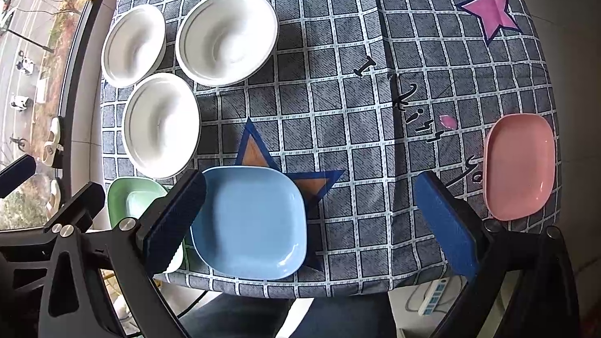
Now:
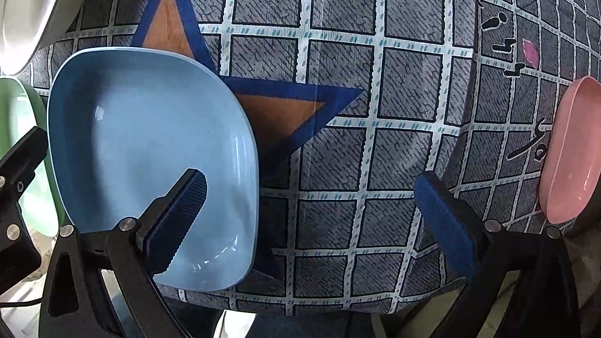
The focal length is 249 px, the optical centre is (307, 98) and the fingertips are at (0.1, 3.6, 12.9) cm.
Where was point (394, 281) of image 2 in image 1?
[387, 267]
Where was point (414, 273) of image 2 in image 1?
[396, 259]
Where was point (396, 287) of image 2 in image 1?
[389, 271]
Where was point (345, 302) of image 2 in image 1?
[359, 281]
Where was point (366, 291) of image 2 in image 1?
[371, 274]
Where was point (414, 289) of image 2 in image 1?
[399, 270]
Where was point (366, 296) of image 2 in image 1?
[371, 277]
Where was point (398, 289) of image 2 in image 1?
[390, 272]
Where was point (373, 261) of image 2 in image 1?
[371, 254]
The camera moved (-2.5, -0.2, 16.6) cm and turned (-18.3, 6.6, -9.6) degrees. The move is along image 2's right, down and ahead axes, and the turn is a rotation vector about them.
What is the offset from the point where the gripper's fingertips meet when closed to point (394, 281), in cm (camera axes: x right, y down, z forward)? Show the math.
In image 1: (387, 267)
Lens distortion: too large to triangulate
Estimated depth ≈ 13.5 cm
Right of the camera ≈ 6.2 cm
Down from the camera ≈ 13.2 cm
Offset = (right, down, depth) - fingertips = (6.2, 13.2, 13.5) - (0.1, 3.6, 12.9) = (6.1, 9.6, 0.6) cm
Between the fingers? no
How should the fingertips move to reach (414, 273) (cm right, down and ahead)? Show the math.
In image 1: (396, 259)
Lens distortion: too large to triangulate
Estimated depth ≈ 13.6 cm
Right of the camera ≈ 7.8 cm
Down from the camera ≈ 12.8 cm
Offset = (right, down, depth) - fingertips = (7.8, 12.8, 13.6) - (0.1, 3.6, 12.9) = (7.7, 9.2, 0.7) cm
Between the fingers? no
